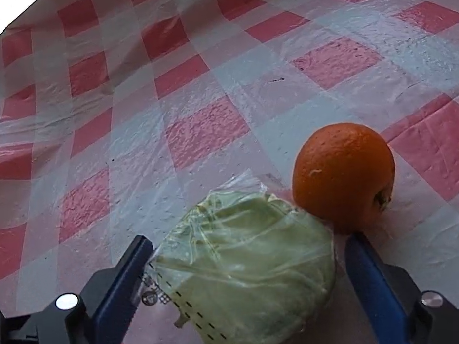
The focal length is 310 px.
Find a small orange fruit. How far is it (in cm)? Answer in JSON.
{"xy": [343, 172], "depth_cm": 10.3}
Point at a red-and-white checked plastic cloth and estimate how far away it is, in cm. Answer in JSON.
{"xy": [417, 3], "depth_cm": 24.3}
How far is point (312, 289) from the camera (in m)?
0.089
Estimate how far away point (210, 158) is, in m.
0.194
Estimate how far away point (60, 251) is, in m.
0.189
